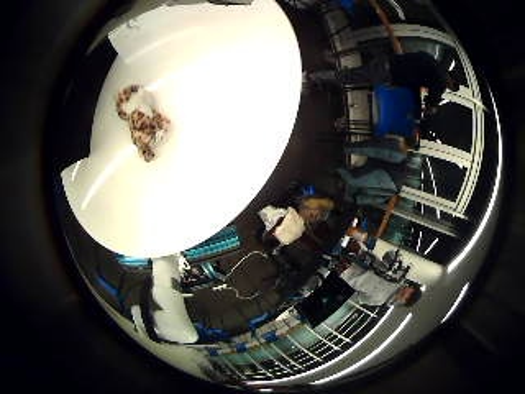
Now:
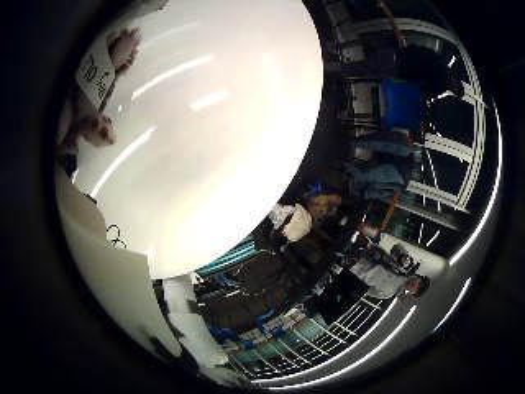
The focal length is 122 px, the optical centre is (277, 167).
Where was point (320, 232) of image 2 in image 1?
[312, 236]
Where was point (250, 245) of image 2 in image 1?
[234, 237]
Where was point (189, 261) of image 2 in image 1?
[178, 242]
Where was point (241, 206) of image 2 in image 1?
[223, 196]
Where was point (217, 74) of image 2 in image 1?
[206, 92]
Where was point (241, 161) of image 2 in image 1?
[224, 159]
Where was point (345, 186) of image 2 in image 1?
[341, 192]
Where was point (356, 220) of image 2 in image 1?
[347, 224]
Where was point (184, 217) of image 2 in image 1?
[177, 201]
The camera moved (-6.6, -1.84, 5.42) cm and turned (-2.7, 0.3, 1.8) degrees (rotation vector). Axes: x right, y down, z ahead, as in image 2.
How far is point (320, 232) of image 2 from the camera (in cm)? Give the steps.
Same point in image 1: (312, 236)
Lens distortion: too large to triangulate
Estimated depth ≈ 141.1 cm
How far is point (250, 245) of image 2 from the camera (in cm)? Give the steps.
Same point in image 1: (234, 237)
Lens distortion: too large to triangulate
Estimated depth ≈ 38.8 cm
